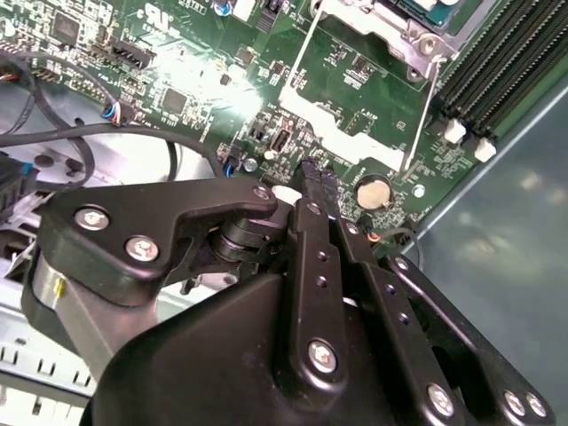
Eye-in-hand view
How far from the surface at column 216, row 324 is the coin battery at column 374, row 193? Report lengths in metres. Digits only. 0.16
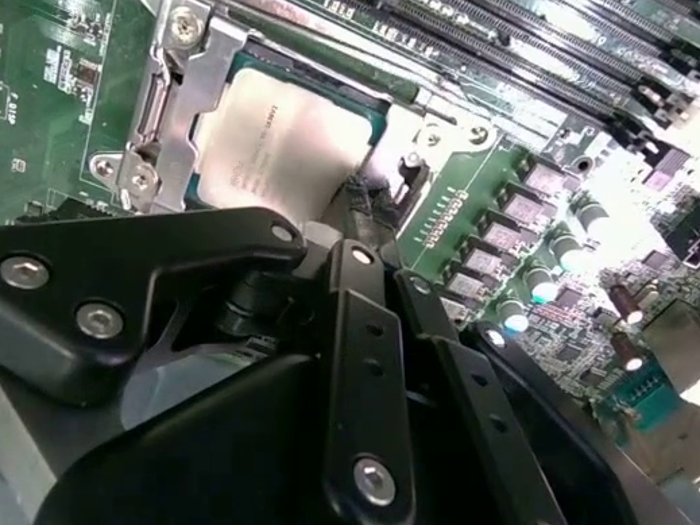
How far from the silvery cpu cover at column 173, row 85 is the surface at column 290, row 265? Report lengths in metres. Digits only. 0.06
